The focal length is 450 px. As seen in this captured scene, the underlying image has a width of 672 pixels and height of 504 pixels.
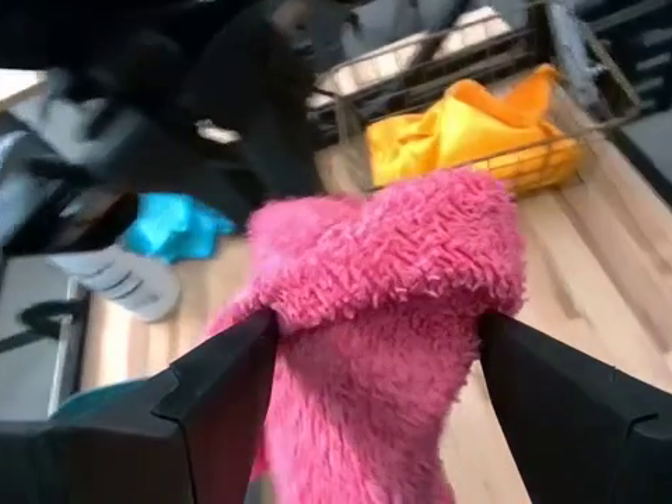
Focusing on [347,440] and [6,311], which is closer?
[347,440]

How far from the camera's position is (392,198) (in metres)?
0.11

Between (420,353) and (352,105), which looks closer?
(420,353)

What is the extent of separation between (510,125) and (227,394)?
486 millimetres

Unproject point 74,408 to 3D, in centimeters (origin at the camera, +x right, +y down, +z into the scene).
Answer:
(-24.4, 14.6, 42.3)

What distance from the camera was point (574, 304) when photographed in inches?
17.99

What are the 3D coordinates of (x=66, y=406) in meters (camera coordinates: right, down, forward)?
(-0.252, 0.145, 0.422)

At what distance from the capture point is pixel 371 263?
100 mm

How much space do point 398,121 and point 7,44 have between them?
0.53 meters

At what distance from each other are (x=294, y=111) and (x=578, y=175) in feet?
1.56

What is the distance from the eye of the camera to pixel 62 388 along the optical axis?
0.57m

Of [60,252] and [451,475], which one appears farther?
[451,475]

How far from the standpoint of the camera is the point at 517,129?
0.48 meters

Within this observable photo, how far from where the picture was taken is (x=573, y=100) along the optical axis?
551 mm

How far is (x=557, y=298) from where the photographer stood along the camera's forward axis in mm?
464

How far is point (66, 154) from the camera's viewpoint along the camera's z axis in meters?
0.16

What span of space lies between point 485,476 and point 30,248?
1.295 ft

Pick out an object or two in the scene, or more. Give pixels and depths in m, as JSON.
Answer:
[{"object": "towel", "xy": [380, 308], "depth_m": 0.104}]
